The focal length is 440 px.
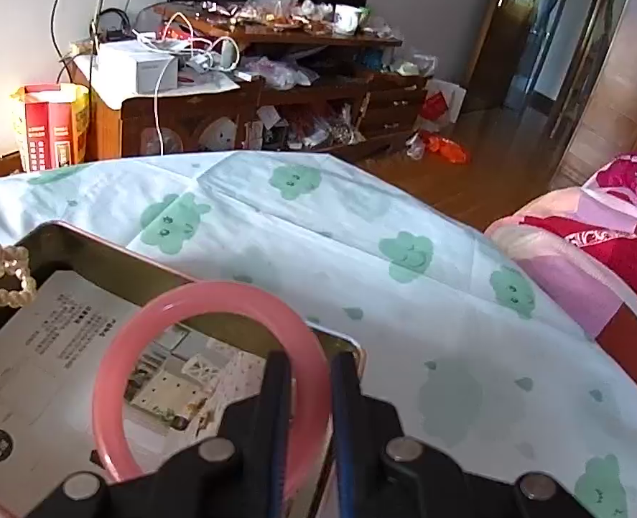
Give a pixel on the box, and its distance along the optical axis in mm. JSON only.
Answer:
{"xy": [103, 252], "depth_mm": 231}

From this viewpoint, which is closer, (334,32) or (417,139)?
(334,32)

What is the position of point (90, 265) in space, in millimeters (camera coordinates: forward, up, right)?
(242, -4, -138)

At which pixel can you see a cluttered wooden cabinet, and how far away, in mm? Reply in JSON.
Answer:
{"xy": [261, 100], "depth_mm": 1310}

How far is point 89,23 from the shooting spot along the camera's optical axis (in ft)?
3.705

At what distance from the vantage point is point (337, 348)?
8.58 inches

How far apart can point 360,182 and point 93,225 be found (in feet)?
0.831

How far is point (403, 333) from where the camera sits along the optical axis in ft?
0.951

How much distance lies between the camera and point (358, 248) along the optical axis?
34.6cm

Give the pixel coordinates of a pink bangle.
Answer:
[204,308]

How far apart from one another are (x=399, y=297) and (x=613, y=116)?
285.3 cm

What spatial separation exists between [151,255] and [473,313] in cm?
23.7

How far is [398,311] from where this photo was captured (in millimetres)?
303

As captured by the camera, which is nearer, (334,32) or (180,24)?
(180,24)

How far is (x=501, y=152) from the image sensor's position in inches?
104.45

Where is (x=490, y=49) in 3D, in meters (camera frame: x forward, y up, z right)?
(2.793, 1.528, 1.269)

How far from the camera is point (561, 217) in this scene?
0.777 meters

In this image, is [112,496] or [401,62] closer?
[112,496]

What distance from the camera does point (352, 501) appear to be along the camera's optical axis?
6.9 cm

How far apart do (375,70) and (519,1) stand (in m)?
2.076
